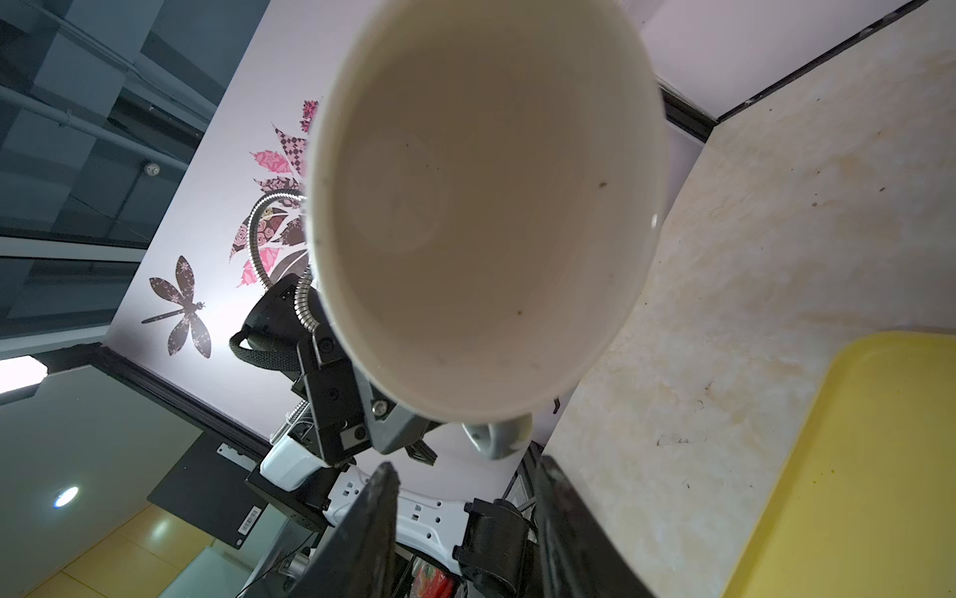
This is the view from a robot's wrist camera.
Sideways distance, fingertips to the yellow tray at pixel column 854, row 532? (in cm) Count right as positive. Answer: +25.6
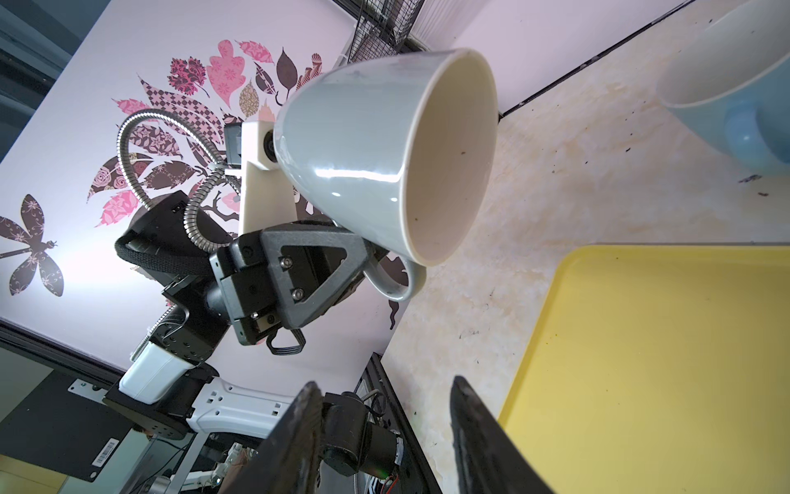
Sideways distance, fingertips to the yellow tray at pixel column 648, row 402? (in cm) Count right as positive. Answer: +21.2
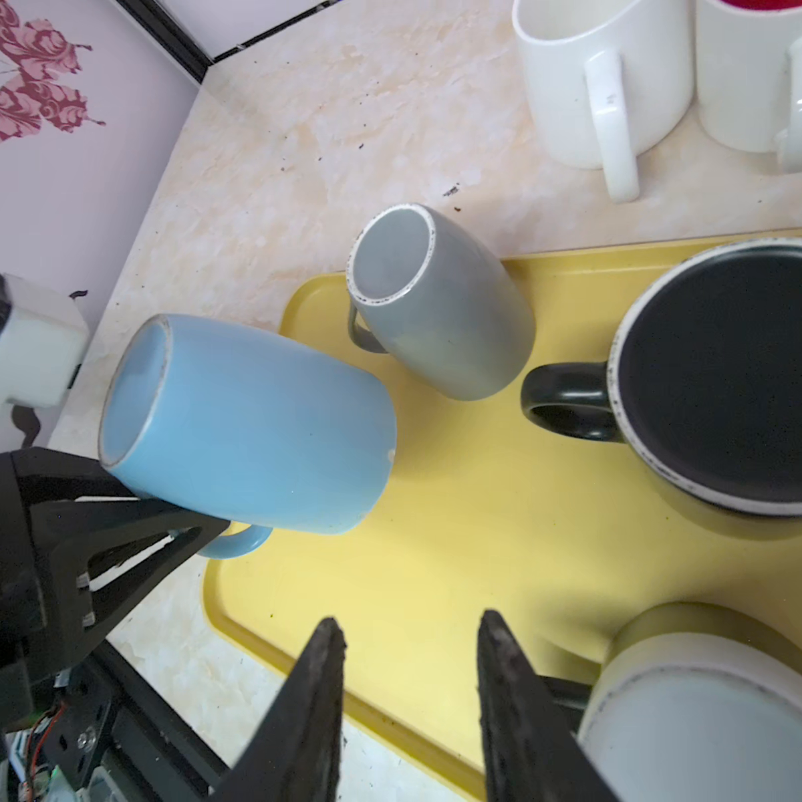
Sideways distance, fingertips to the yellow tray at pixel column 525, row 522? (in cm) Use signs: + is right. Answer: +6.2
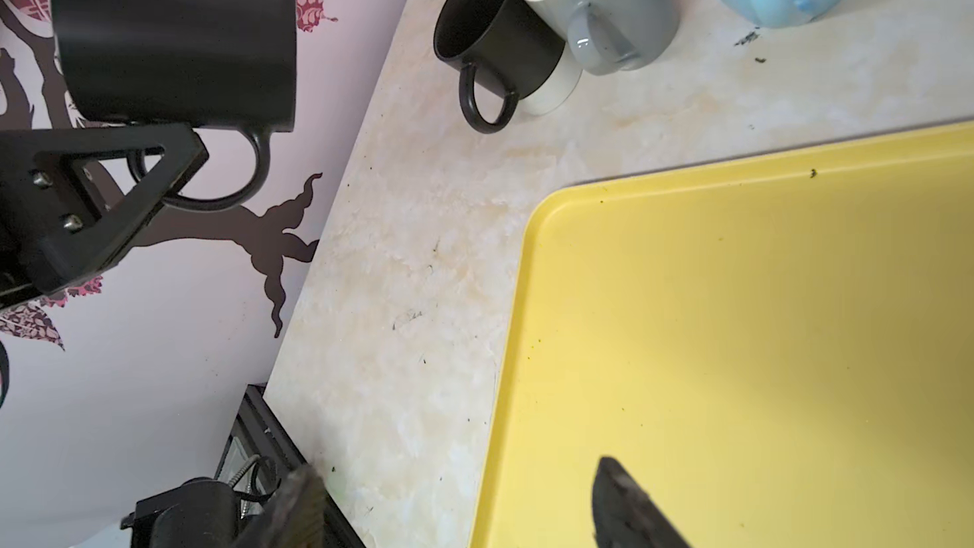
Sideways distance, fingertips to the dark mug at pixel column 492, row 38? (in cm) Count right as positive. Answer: +2.3
